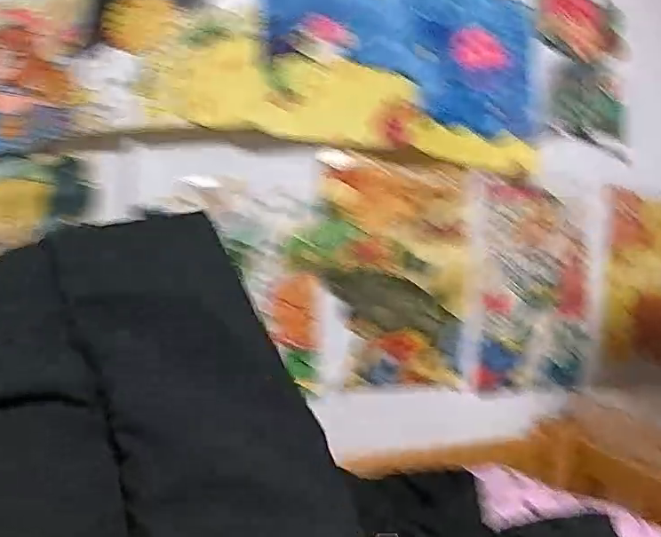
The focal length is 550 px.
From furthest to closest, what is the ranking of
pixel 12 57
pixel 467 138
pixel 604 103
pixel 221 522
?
pixel 604 103, pixel 467 138, pixel 12 57, pixel 221 522

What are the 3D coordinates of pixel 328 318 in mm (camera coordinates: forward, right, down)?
(815, -3, 73)

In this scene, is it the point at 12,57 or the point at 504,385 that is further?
the point at 504,385

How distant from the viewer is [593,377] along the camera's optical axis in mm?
984

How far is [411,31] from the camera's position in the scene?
2.640ft

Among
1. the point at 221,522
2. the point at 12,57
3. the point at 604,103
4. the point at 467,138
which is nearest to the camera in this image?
the point at 221,522

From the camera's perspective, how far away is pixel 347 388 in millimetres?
832

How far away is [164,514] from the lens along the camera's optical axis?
77 mm

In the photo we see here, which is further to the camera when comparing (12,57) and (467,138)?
(467,138)

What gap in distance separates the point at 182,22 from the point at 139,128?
0.160m

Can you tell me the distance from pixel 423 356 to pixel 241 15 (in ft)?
1.939

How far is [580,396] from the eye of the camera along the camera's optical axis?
919 millimetres

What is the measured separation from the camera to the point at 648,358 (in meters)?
1.033

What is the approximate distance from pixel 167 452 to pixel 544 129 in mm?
956

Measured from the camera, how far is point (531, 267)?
925 mm

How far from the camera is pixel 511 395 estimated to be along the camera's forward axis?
3.041 ft

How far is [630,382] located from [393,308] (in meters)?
0.579

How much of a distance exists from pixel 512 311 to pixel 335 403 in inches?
13.62

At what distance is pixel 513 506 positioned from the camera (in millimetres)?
639

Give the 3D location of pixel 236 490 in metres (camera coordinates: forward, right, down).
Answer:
(0.081, -0.015, 0.035)

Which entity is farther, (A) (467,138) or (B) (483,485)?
(A) (467,138)

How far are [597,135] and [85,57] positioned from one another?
86.6cm

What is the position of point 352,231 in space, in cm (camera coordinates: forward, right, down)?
(81.5, 3.1, -5.5)
